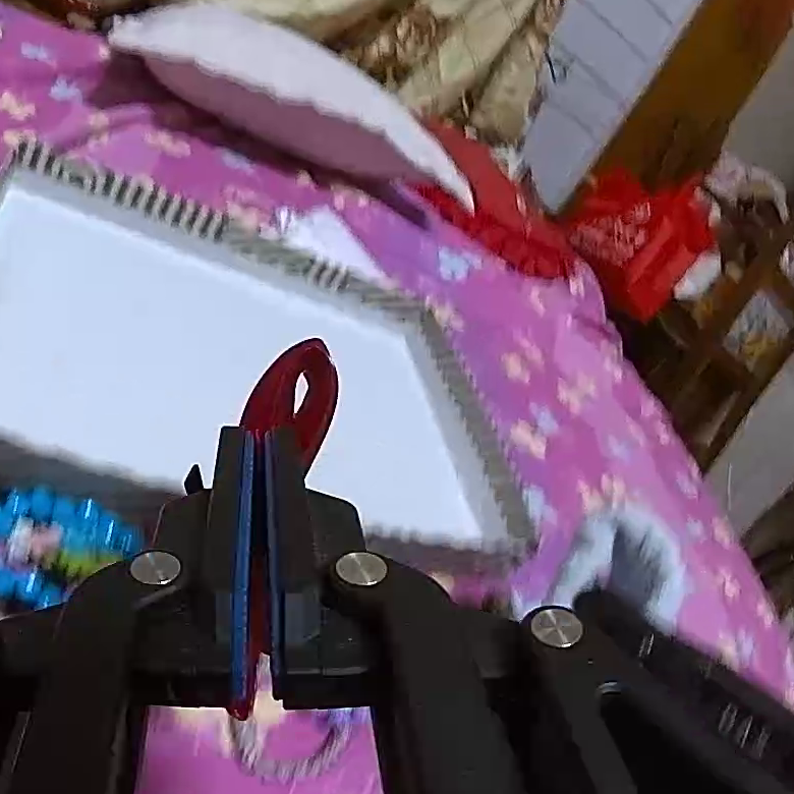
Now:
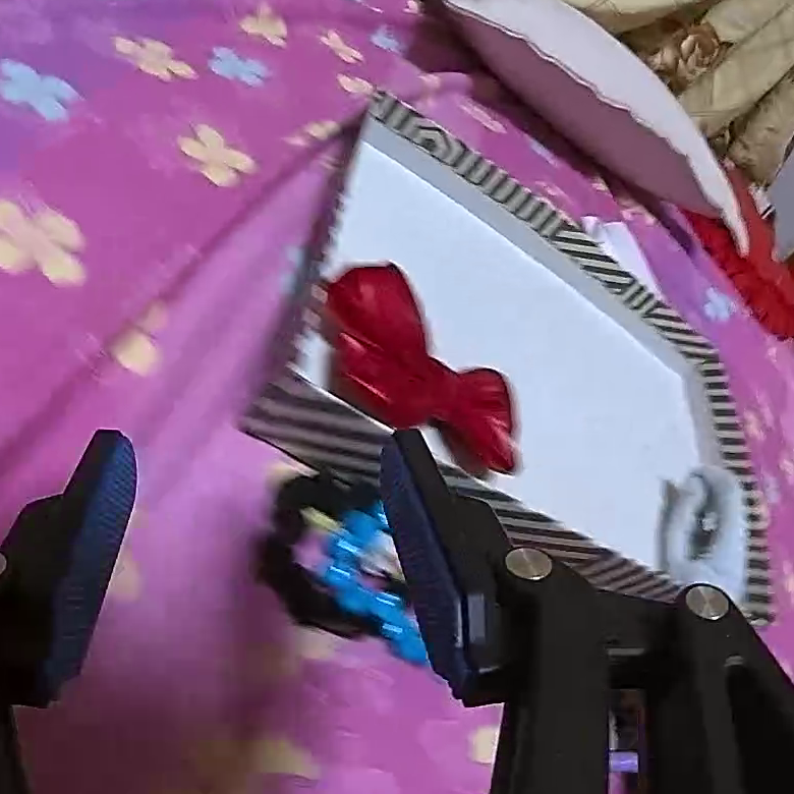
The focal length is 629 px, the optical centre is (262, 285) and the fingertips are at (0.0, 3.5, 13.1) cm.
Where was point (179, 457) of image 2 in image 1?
out of view
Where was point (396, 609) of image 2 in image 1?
[35, 587]
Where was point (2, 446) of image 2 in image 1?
out of view
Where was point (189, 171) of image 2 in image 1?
out of view
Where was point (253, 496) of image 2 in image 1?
out of view
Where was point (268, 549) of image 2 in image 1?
out of view
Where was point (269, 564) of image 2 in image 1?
out of view
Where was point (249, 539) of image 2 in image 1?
out of view
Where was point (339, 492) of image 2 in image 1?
out of view
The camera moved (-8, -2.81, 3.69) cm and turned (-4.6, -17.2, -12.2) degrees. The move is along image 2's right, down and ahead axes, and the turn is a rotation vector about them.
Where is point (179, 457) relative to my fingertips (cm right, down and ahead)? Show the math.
Match in image 1: out of view, so can't triangulate
Depth by eye ≈ 19.3 cm
Right of the camera ≈ -2.6 cm
Down from the camera ≈ 5.5 cm
From the fingertips = (right, down, depth) - fingertips = (-2.6, 5.5, 19.3) - (0.0, 3.5, 13.1) = (-2.6, 2.0, 6.2) cm
Between the fingers? no
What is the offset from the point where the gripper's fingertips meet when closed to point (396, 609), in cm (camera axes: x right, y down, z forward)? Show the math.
Match in image 1: (35, 587)
Lens distortion: too large to triangulate
Depth by eye ≈ 17.9 cm
Right of the camera ≈ 4.3 cm
Down from the camera ≈ 10.4 cm
From the fingertips = (right, down, depth) - fingertips = (4.3, 10.4, 17.9) - (0.0, 3.5, 13.1) = (4.3, 6.9, 4.8) cm
Between the fingers? no
